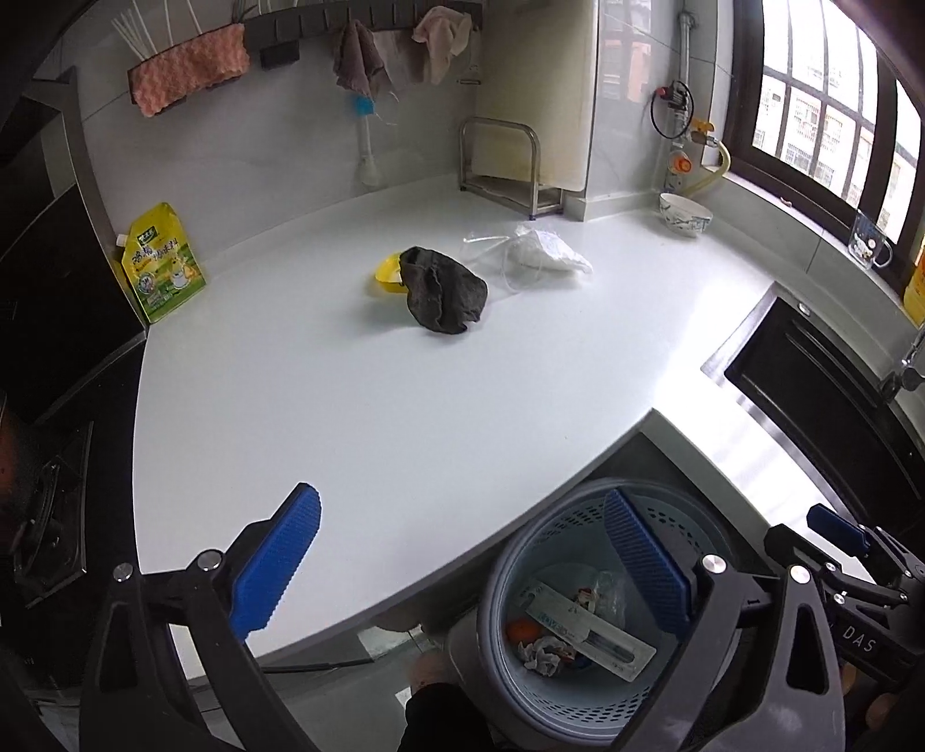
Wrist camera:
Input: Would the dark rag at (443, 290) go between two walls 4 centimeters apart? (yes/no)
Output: no
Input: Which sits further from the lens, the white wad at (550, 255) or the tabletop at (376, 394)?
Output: the white wad
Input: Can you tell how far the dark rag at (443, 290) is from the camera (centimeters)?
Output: ~35.2 centimeters
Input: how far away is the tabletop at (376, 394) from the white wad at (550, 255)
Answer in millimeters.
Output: ~263 millimeters
